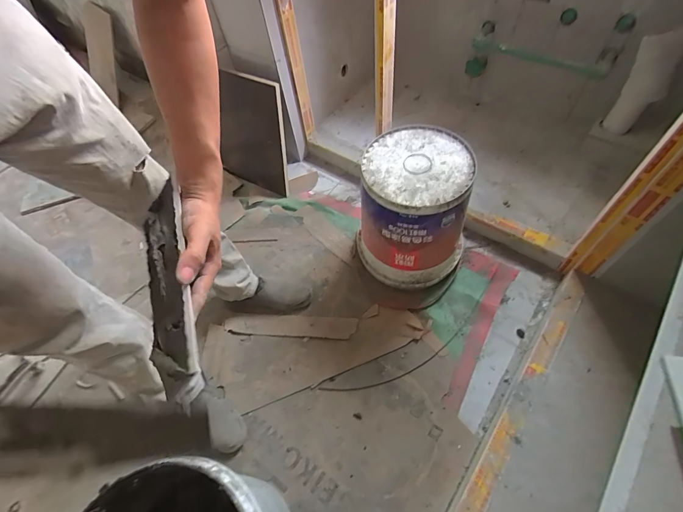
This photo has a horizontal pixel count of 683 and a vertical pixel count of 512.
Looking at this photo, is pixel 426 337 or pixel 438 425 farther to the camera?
pixel 426 337

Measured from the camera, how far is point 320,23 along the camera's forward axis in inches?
46.99

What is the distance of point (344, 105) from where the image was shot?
56.92 inches

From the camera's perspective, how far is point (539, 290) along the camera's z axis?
108.3 cm

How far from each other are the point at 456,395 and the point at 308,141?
3.342 feet

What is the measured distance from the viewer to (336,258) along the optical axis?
1.18 m

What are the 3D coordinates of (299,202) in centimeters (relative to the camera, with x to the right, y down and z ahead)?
(-15.3, -19.5, 131.1)

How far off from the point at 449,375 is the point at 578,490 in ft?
1.12

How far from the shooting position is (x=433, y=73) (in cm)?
143.8

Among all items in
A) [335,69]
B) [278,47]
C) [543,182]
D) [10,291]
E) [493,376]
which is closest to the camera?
[10,291]

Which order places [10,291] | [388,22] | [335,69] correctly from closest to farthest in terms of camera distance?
[10,291] < [388,22] < [335,69]

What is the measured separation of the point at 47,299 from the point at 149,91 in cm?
174.8

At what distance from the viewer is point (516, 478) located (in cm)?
78.5

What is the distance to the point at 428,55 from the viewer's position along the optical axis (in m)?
1.47

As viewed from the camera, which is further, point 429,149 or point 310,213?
point 310,213

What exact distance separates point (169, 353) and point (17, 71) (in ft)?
1.42

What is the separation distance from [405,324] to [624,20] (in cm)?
99.4

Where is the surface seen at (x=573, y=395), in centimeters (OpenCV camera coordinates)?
(57.0, 34.2, 89.0)

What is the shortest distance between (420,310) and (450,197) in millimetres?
379

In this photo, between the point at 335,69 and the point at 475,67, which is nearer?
the point at 475,67

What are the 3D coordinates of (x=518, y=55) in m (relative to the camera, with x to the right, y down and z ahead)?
(0.579, -0.654, 1.183)

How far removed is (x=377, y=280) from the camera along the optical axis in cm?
109.1

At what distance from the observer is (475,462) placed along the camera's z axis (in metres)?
0.81
